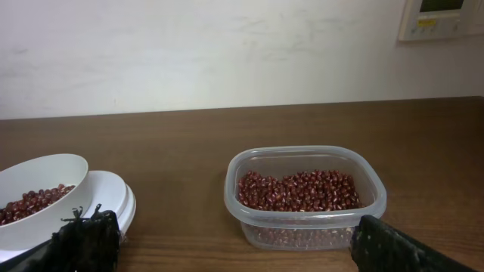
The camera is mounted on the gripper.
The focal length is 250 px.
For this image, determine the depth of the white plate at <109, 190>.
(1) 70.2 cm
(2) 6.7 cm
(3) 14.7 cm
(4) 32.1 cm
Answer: (4) 32.1 cm
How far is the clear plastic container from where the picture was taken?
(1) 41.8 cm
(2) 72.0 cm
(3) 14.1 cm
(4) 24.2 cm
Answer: (4) 24.2 cm
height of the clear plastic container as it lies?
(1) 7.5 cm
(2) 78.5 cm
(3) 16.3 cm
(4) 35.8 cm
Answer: (1) 7.5 cm
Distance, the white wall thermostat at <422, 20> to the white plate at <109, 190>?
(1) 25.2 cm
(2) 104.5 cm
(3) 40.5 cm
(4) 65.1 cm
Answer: (4) 65.1 cm
